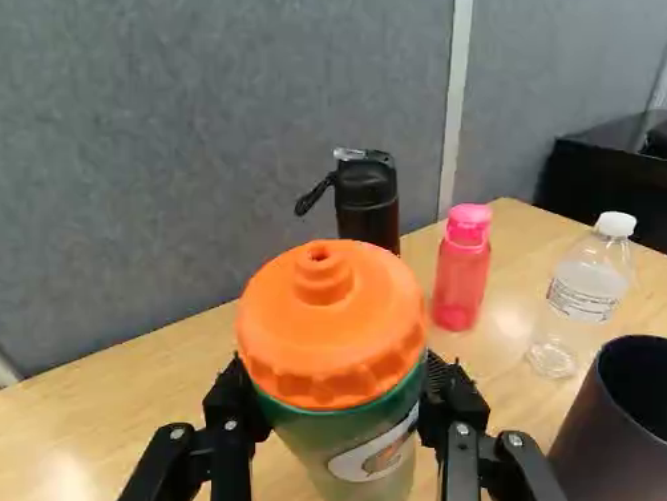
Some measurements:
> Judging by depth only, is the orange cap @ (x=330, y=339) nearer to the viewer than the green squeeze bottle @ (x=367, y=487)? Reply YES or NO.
YES
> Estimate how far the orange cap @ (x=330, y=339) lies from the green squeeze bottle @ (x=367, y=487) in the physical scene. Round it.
10 cm
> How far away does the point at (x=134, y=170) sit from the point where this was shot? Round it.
45 cm
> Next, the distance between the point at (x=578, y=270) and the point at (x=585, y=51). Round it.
76 cm
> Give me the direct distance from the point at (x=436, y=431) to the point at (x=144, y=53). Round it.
50 cm
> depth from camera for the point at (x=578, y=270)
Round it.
31 cm
